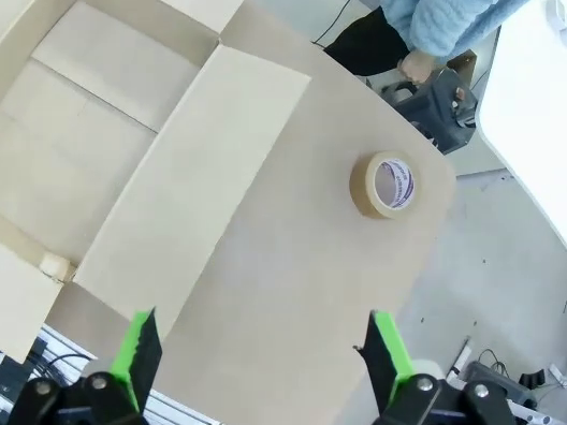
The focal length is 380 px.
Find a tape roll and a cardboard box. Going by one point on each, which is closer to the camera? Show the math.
Tape roll: at (384, 179), depth ≈ 61.6 cm
Cardboard box: at (82, 123), depth ≈ 50.5 cm
Compare the depths: 50.5 < 61.6
Answer: cardboard box
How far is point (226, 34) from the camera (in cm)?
56.2
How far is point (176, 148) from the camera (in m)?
0.44
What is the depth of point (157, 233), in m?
0.42
